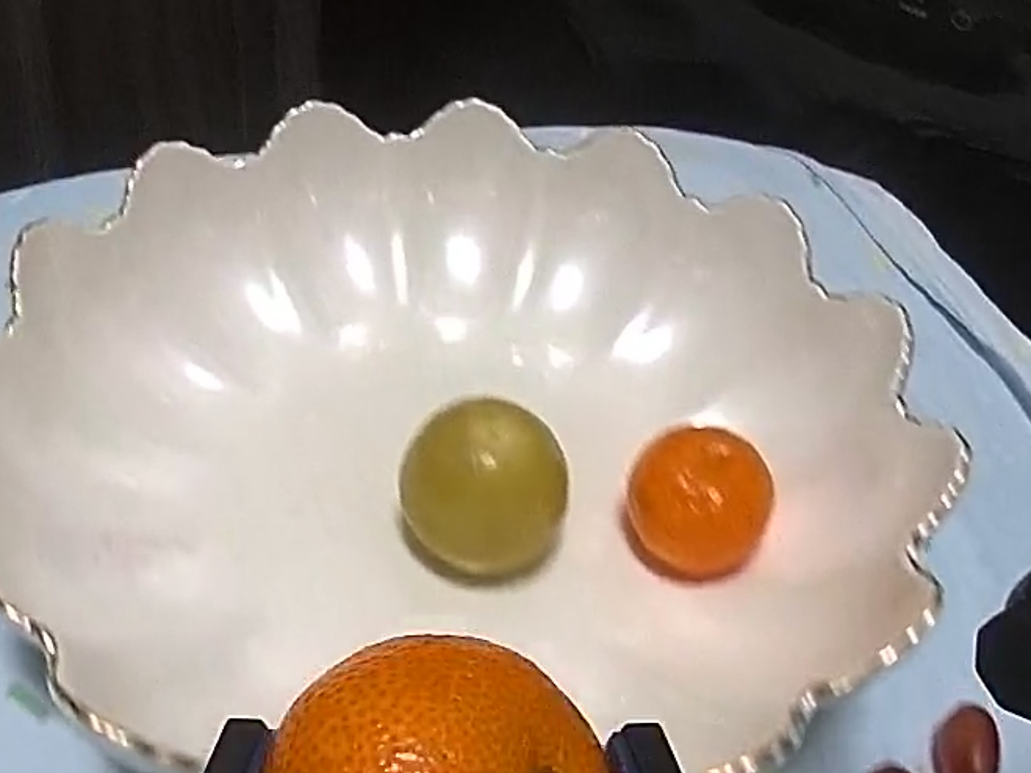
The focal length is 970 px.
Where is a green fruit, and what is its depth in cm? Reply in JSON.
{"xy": [482, 473], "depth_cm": 25.4}
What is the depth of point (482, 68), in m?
0.619
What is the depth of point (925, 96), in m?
0.459
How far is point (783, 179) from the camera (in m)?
0.443
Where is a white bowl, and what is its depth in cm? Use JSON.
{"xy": [204, 388], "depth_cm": 31.5}
